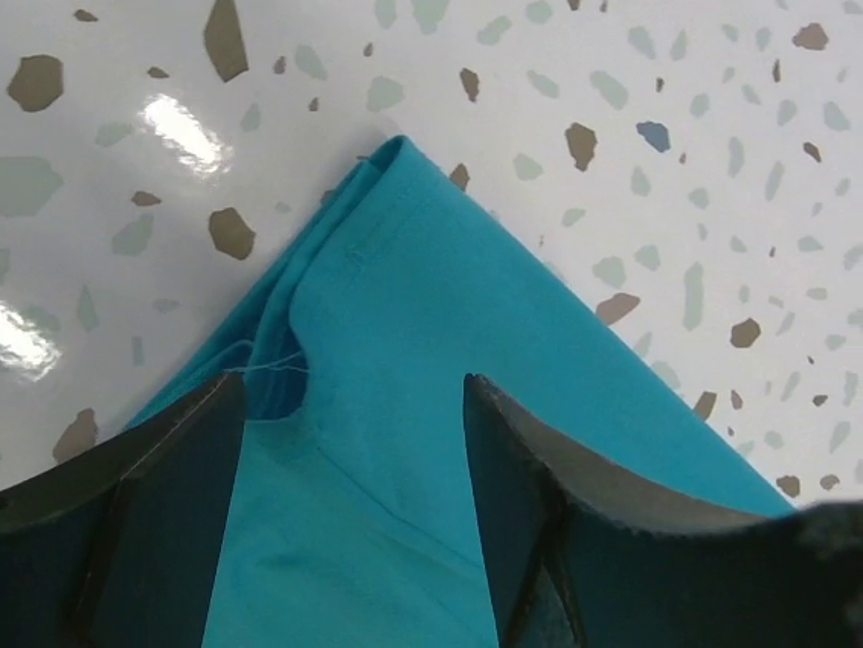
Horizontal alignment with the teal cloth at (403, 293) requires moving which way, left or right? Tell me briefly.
I'd say right.
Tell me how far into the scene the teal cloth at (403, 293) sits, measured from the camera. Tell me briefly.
About 22.6 cm.
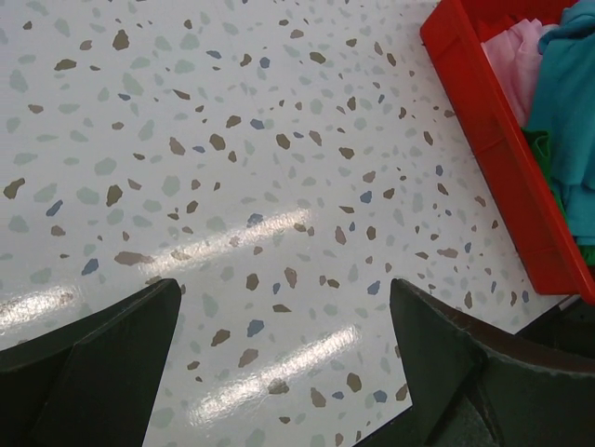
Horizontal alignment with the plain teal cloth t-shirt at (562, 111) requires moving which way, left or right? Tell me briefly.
I'd say right.
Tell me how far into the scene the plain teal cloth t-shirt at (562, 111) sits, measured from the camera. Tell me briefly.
About 42.4 cm.
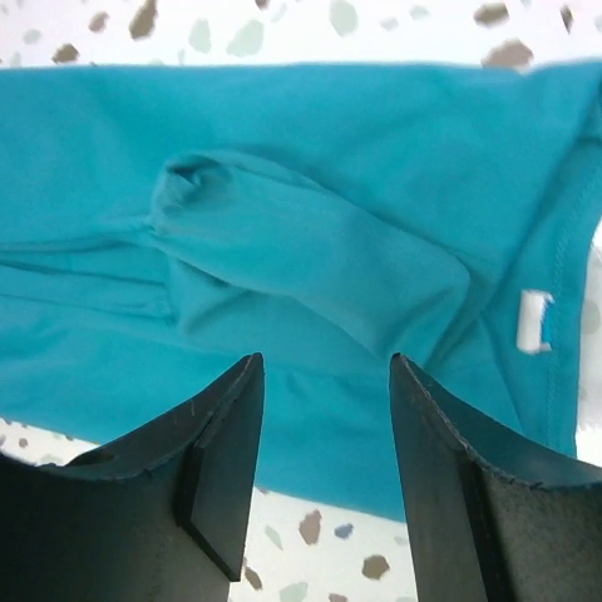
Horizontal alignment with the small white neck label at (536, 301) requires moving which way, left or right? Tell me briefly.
I'd say right.
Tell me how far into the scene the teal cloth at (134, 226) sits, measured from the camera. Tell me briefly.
About 25.6 cm.
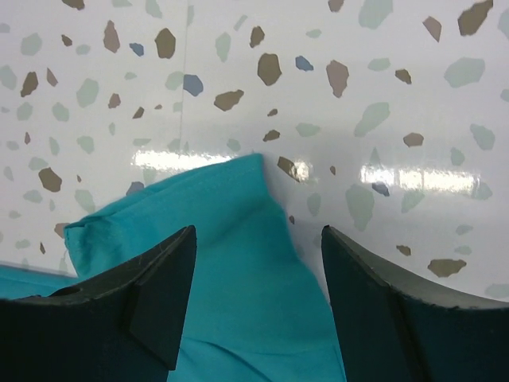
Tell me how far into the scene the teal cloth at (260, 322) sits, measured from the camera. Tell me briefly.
About 19.6 cm.
